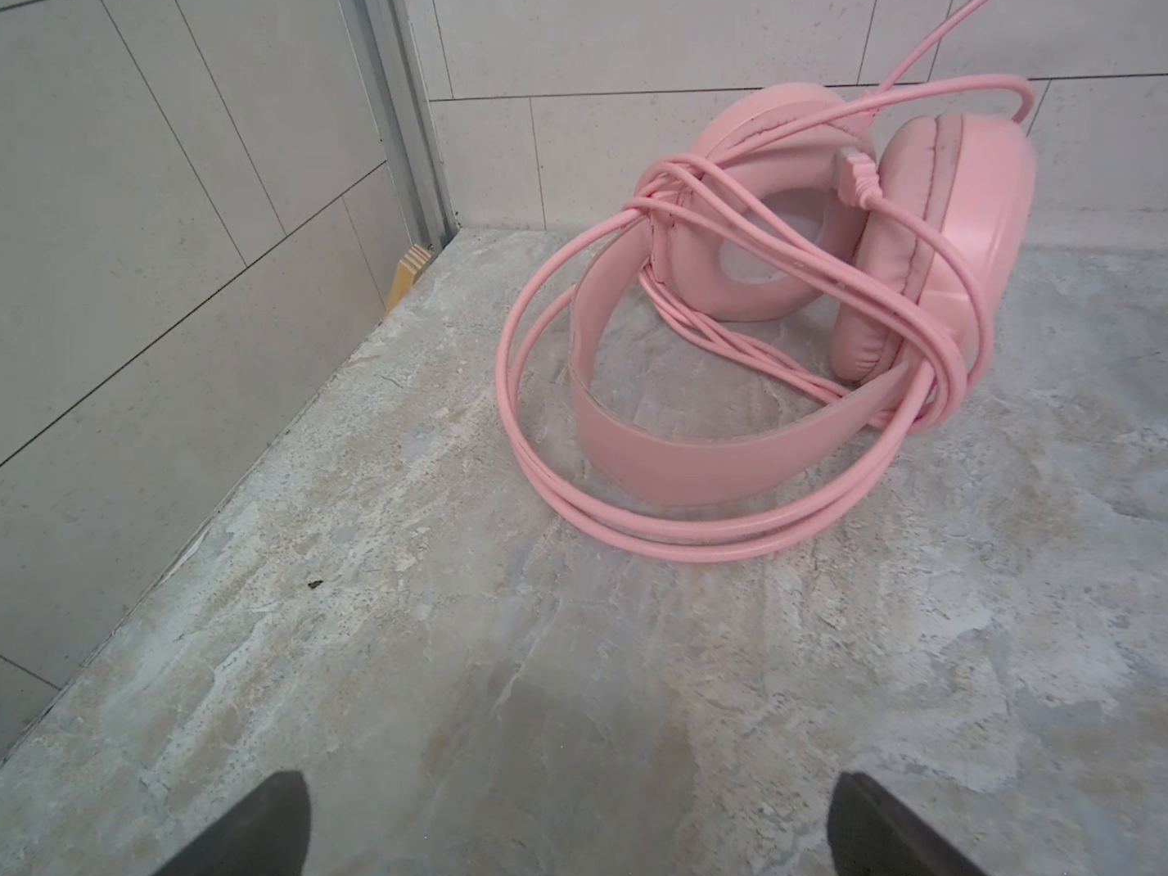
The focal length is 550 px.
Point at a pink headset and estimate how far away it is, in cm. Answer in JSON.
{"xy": [786, 151], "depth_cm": 23.0}
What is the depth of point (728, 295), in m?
0.29
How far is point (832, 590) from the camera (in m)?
0.20
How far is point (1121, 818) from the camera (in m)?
0.15
